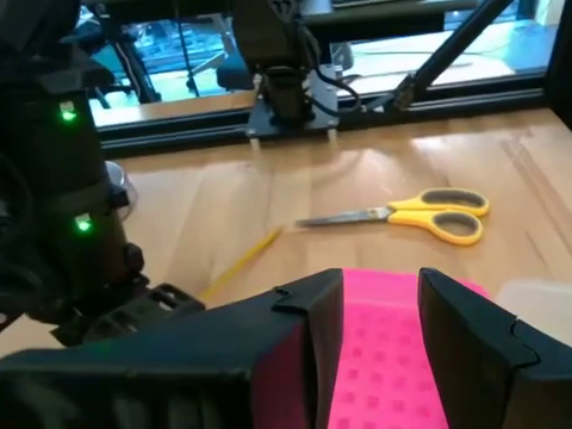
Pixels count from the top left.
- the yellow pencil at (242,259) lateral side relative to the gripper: Left
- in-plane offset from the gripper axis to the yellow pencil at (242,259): Left 0.100 m, down 0.110 m
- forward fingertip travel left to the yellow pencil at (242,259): 0.243 m
